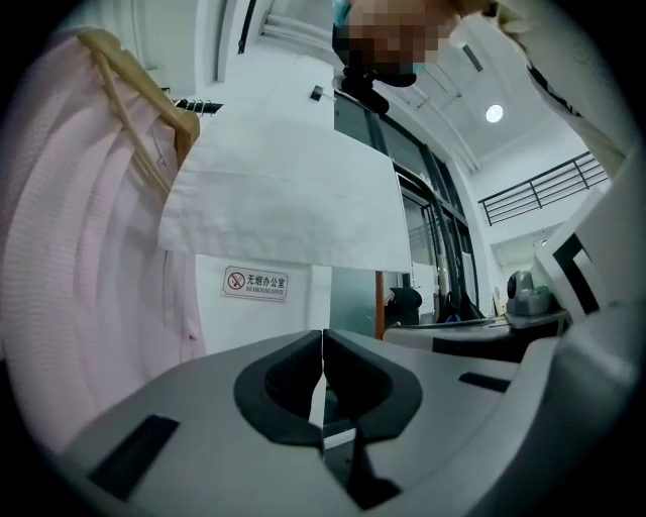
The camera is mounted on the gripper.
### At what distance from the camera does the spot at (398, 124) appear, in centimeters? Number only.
247.2

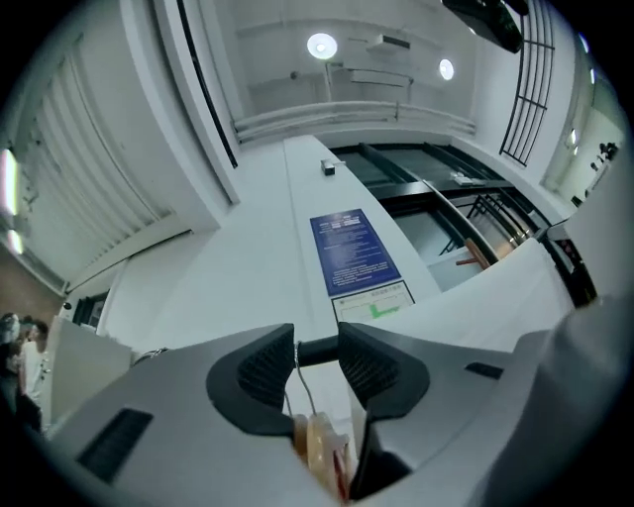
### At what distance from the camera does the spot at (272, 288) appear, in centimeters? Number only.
60.2

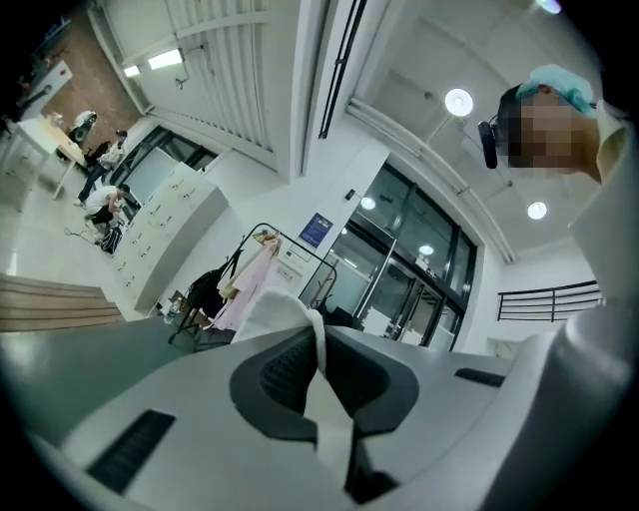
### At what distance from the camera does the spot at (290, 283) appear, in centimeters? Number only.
192.6

